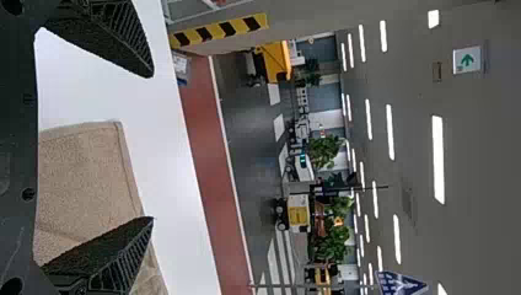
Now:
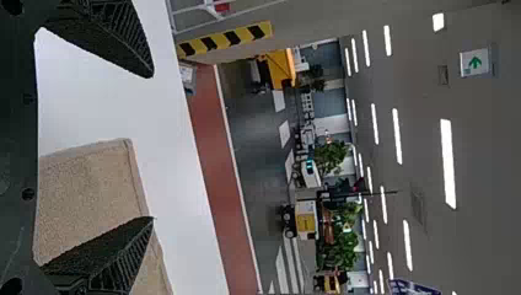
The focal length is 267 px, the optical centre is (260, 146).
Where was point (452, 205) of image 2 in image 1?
[441, 201]
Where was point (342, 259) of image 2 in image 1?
[333, 252]
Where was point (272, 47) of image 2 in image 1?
[267, 38]
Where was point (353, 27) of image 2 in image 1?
[350, 21]
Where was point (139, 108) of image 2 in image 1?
[130, 92]
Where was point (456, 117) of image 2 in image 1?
[449, 115]
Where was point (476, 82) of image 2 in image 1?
[468, 80]
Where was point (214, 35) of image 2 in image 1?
[209, 25]
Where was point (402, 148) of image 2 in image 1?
[394, 144]
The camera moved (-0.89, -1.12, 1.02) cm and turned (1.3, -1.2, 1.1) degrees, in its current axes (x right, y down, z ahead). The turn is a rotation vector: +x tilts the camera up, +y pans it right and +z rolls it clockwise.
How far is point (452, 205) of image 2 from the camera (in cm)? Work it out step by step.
In image 1: (441, 201)
Lens distortion: small
Without the rotation = (441, 201) rotated by (-1.3, 1.2, -1.1) degrees = (451, 205)
Parallax in x = 451 - 452 = -1 px, too small to triangulate
Estimated depth ≈ 367.6 cm
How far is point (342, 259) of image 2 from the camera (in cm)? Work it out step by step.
In image 1: (333, 252)
Lens distortion: small
Without the rotation = (333, 252) rotated by (-1.3, 1.2, -1.1) degrees = (342, 258)
Parallax in y = 258 - 259 = -1 px, too small to triangulate
Estimated depth ≈ 965.0 cm
